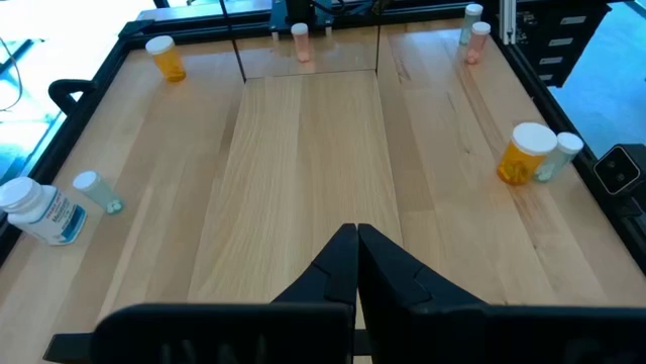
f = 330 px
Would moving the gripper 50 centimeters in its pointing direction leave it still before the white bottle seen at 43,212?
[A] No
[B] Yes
[A]
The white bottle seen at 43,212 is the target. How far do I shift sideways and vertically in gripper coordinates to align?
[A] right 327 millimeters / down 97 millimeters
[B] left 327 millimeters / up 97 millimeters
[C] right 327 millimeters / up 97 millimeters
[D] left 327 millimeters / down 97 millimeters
[D]
